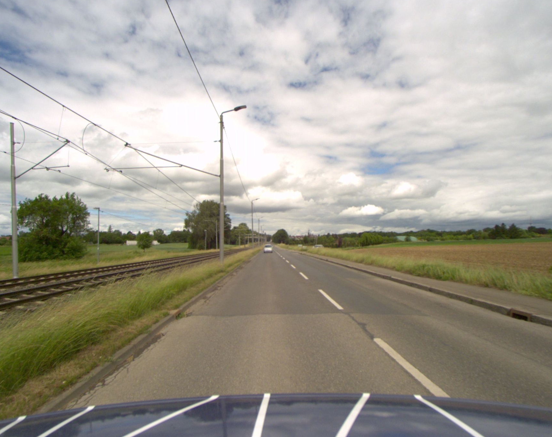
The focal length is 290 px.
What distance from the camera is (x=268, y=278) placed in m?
14.2

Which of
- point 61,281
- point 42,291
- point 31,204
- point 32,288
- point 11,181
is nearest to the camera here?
point 42,291

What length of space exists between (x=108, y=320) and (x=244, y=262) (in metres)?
21.1

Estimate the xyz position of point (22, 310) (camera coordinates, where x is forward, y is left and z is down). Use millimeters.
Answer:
(7885, 7186, 2591)

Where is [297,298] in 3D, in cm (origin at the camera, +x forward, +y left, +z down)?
(880, -65, 246)

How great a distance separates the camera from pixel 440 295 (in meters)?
9.07

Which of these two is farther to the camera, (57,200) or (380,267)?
(57,200)

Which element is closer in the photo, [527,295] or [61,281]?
[527,295]

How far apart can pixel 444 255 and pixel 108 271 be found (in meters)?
49.5

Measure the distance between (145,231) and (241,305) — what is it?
5491cm

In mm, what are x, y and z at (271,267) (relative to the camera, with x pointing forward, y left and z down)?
(20130, 310, 3420)

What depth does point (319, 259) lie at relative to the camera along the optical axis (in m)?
30.6

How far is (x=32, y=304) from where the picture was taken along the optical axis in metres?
8.25

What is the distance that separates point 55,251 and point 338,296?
36377 mm

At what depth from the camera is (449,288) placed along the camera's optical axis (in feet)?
33.5

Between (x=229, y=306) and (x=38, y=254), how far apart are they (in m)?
33.9

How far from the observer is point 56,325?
4018mm

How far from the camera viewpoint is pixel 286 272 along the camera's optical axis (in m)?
16.5

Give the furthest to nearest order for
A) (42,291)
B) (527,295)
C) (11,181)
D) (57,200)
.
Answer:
1. (57,200)
2. (11,181)
3. (42,291)
4. (527,295)

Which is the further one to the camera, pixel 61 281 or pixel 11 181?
pixel 11 181

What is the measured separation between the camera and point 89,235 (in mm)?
38455

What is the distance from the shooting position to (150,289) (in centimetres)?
638

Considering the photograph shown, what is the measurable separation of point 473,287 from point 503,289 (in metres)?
1.17
